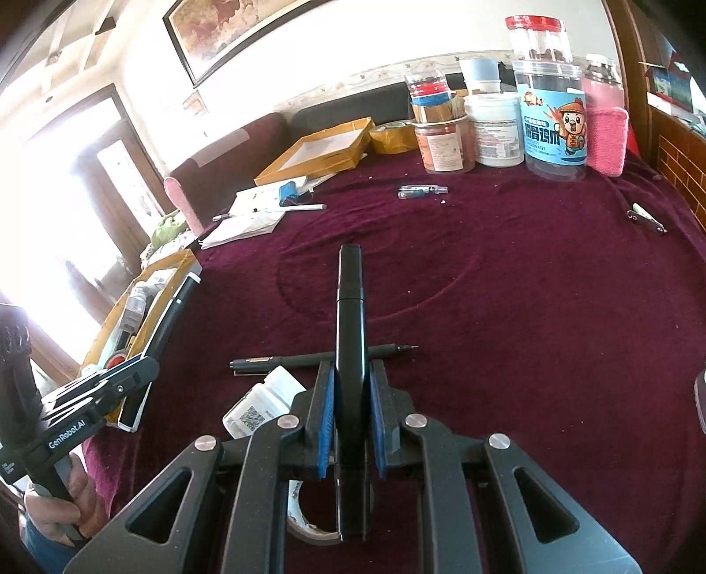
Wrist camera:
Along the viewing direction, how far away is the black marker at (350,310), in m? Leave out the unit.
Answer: 0.128
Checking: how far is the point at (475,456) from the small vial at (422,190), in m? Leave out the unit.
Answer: 0.321
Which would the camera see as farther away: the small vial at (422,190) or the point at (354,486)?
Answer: small vial at (422,190)
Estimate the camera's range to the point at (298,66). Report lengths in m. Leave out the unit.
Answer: 1.298
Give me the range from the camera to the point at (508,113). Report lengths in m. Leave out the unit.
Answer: 0.261
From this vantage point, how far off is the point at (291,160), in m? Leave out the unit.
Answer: 0.645
